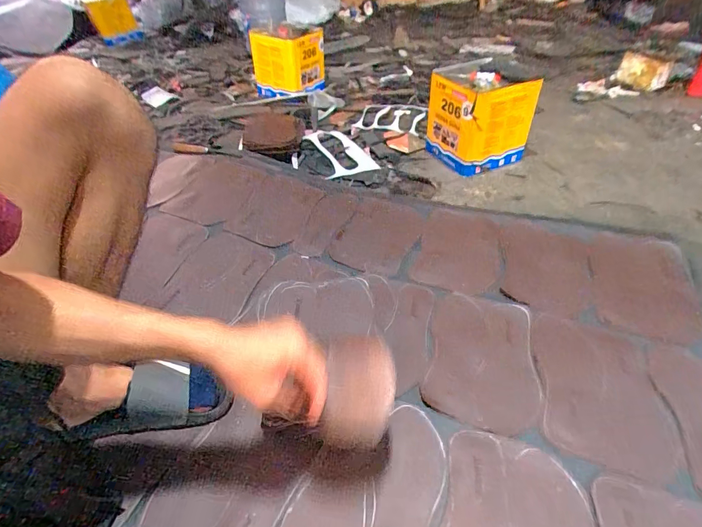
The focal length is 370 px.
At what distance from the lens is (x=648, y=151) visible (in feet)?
4.207

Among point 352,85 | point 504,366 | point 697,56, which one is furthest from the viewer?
point 352,85

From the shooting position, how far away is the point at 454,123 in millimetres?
1107

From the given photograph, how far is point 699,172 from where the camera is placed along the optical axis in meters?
1.178

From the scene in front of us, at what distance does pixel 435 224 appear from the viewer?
3.040ft

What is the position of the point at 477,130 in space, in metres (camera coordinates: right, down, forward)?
(0.359, -0.379, 1.060)

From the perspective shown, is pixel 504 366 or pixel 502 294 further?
pixel 502 294

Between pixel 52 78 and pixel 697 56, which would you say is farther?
pixel 697 56

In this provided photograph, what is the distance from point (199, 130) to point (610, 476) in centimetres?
157.7

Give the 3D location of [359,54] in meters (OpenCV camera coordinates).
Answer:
(0.054, -1.365, 2.443)

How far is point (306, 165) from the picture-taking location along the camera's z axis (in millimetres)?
1269

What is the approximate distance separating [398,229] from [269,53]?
1177 millimetres

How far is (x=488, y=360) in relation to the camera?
0.616 meters

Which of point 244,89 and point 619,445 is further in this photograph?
point 244,89

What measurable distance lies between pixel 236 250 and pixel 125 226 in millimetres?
384

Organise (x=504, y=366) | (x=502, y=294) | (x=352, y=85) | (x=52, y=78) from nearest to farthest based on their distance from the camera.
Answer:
(x=52, y=78), (x=504, y=366), (x=502, y=294), (x=352, y=85)

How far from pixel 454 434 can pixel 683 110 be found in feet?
5.048

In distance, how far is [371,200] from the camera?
3.372 feet

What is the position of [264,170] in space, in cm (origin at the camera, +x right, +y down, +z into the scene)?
(-25.9, -27.9, 111.8)

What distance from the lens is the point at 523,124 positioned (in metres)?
1.080

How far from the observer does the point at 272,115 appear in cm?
157.7

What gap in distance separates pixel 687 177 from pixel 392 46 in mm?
1838

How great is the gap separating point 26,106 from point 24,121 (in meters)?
0.015
